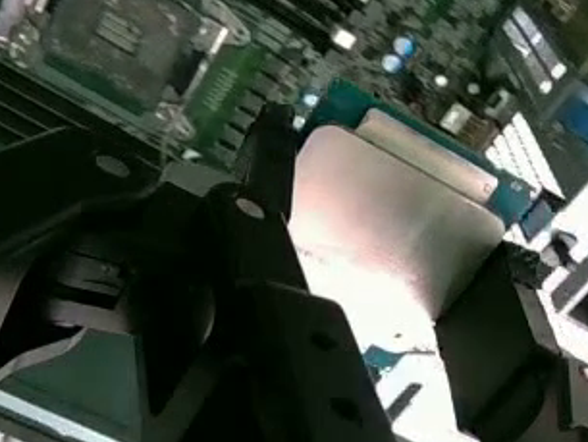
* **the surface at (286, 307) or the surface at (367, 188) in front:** The surface at (286, 307)
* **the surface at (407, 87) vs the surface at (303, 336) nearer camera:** The surface at (303, 336)
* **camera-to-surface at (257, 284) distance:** 91 millimeters
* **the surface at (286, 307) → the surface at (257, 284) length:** 5 millimeters
